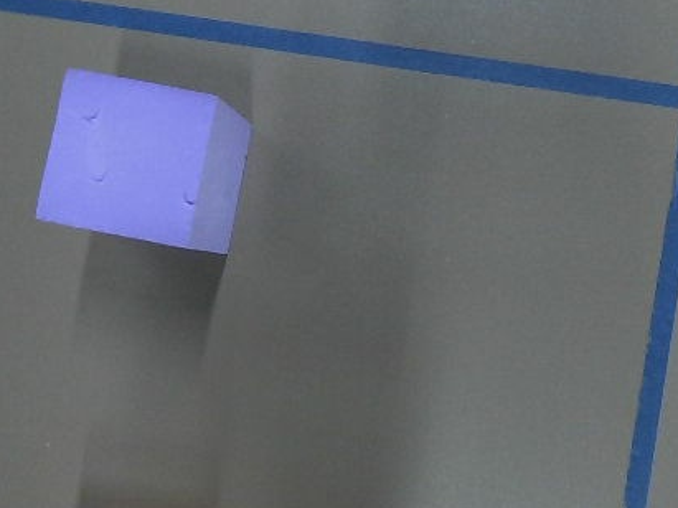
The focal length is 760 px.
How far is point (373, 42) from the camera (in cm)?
34.8
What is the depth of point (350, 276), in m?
0.34
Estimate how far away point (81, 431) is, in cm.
34.8
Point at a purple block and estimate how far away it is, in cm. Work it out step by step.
Location: (145, 155)
Edges: (51, 142), (240, 179)
Apparent size = sqrt((240 - 51)**2 + (179 - 142)**2) = 193 px
Actual size ~ 7.9 cm
Distance from the camera = focal length * actual size / apparent size = 760 * 7.9 / 193 = 31.1 cm
